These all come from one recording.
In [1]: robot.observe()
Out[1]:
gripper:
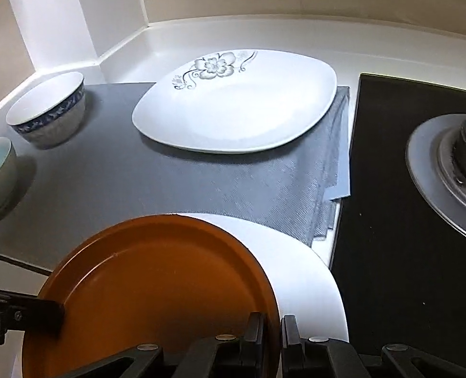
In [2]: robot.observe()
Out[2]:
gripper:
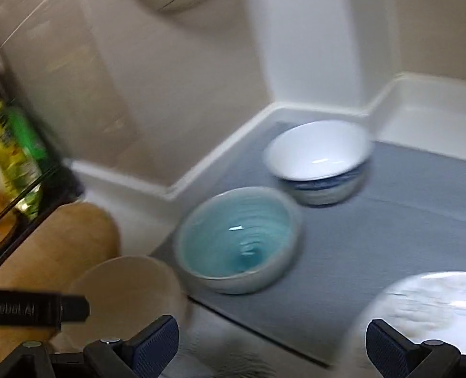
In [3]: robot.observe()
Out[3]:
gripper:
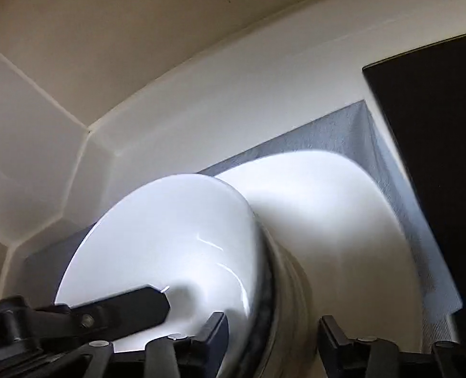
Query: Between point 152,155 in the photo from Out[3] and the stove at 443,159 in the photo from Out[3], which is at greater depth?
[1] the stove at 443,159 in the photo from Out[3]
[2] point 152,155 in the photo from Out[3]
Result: 2
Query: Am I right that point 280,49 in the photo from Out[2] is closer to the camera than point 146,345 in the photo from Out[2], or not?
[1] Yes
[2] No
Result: 2
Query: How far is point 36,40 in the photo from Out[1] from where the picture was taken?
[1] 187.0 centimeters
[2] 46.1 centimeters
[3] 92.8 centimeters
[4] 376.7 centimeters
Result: 2
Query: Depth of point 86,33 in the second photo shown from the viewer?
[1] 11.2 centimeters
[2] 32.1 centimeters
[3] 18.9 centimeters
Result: 2
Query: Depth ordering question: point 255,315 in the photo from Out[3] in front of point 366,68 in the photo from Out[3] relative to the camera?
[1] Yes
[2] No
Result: 1
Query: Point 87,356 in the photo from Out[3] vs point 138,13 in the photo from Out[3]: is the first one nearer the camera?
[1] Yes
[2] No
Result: 1
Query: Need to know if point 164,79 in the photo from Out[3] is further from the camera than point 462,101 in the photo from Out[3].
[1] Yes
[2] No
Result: 1
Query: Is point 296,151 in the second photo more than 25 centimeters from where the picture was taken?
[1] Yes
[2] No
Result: 1
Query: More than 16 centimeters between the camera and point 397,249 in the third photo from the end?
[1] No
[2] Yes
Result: 2
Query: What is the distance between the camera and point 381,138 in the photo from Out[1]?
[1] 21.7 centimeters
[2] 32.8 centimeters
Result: 2
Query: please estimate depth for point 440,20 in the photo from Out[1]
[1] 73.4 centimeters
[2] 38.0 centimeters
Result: 2
